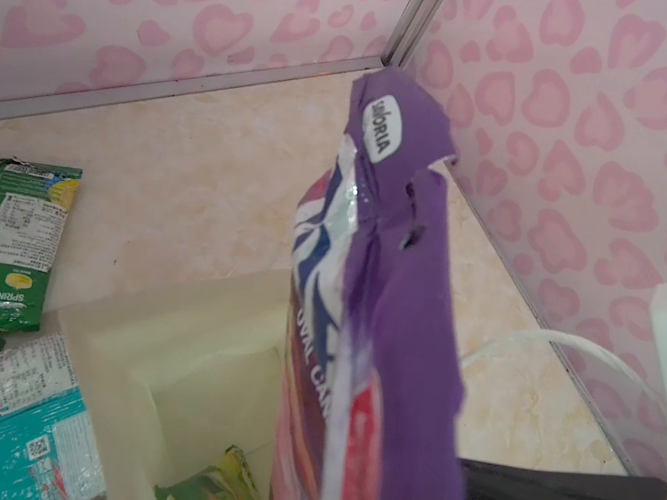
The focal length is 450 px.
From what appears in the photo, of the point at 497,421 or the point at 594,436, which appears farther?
the point at 594,436

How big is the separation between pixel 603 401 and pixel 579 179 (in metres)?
0.303

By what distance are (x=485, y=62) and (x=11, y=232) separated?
0.570m

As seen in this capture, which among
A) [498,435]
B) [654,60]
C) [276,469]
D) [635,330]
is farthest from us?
[635,330]

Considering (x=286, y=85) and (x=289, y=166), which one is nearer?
(x=289, y=166)

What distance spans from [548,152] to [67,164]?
56.0 centimetres

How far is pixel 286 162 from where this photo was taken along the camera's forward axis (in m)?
0.561

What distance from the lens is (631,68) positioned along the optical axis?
1.466 ft

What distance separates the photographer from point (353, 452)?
0.070 m

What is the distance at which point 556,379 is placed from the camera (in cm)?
56.7

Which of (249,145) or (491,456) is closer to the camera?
(491,456)

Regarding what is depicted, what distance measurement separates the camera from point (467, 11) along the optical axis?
596 millimetres

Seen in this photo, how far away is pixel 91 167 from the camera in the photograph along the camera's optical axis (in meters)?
0.484

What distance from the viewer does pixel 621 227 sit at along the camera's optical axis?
0.519 m

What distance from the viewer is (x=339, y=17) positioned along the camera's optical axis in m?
0.604

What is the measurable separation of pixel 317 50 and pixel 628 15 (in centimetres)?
40.5

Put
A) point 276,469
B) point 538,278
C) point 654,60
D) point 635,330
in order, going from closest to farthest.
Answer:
point 276,469 < point 654,60 < point 635,330 < point 538,278

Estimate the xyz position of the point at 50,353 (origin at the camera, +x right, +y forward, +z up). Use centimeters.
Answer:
(-20.9, 37.7, -7.0)

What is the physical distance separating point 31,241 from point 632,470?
2.472ft

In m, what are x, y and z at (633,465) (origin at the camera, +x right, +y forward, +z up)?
(0.418, 0.610, -0.277)

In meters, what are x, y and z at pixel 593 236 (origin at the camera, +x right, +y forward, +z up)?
(0.340, 0.553, 0.016)

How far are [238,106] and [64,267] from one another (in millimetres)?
254

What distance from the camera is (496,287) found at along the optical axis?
59.0 centimetres
